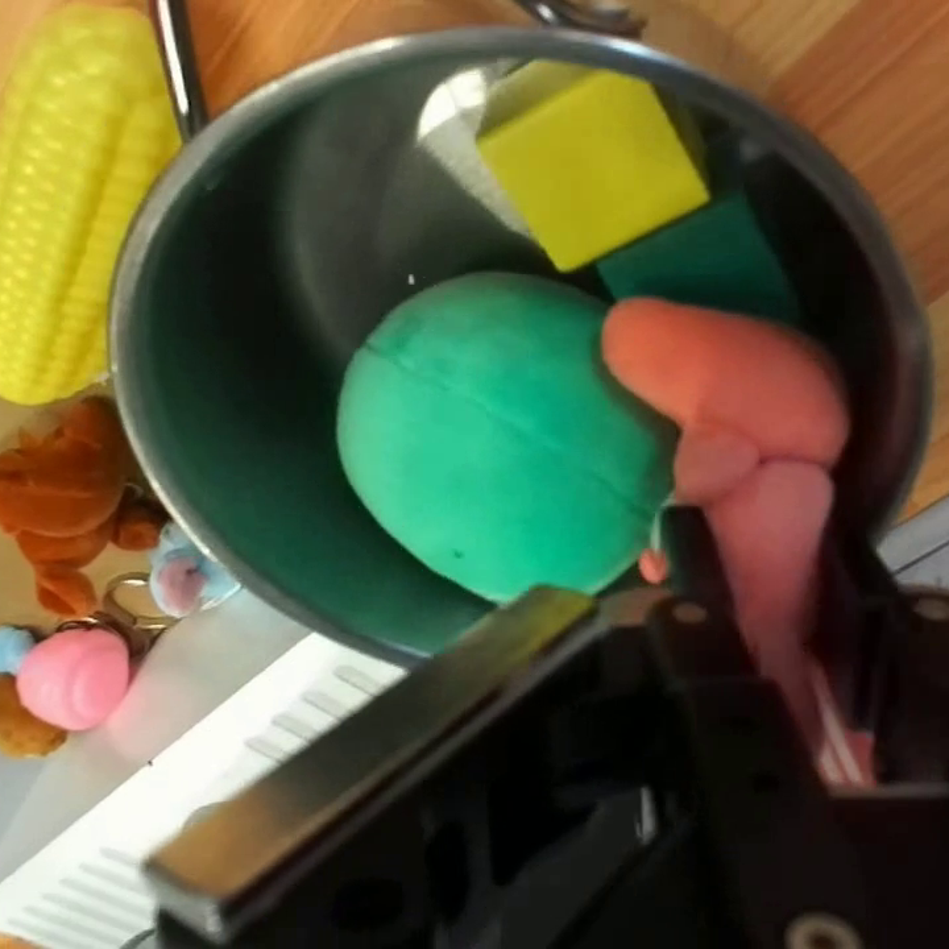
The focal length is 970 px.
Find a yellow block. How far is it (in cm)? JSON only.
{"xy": [592, 160], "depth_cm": 16.7}
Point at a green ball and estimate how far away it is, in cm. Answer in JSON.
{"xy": [504, 450], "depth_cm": 16.9}
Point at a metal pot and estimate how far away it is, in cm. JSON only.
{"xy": [316, 208], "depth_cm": 19.0}
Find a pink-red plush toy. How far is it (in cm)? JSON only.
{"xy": [726, 371], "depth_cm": 15.9}
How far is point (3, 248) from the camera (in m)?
0.183
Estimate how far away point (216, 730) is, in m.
0.332
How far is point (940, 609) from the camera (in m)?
0.130
